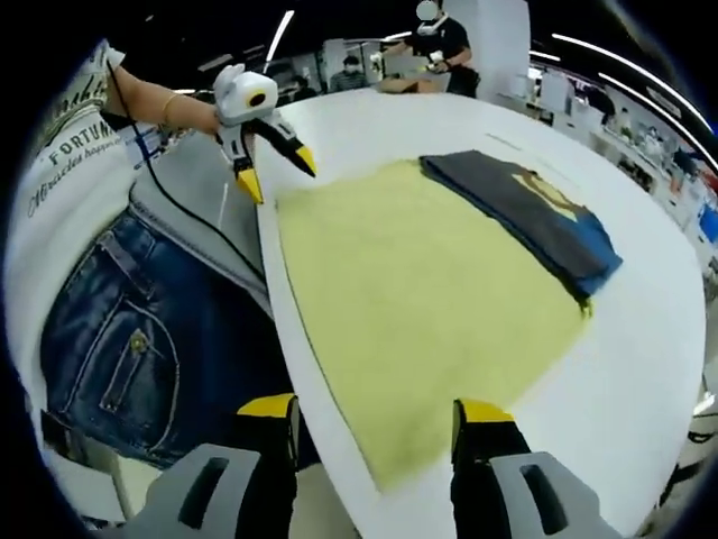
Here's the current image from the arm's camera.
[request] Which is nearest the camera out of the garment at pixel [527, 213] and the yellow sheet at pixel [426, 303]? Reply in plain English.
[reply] That would be the yellow sheet.
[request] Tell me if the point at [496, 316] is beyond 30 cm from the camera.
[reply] no
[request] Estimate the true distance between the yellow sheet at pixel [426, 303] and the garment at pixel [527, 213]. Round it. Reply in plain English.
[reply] That's roughly 20 cm.
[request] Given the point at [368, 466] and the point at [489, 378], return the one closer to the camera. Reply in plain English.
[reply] The point at [368, 466] is the nearer one.
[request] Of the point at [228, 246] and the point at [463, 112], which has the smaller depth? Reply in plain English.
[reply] It's the point at [228, 246].
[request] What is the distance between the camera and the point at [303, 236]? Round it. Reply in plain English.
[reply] About 27 cm.
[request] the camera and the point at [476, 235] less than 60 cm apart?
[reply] yes
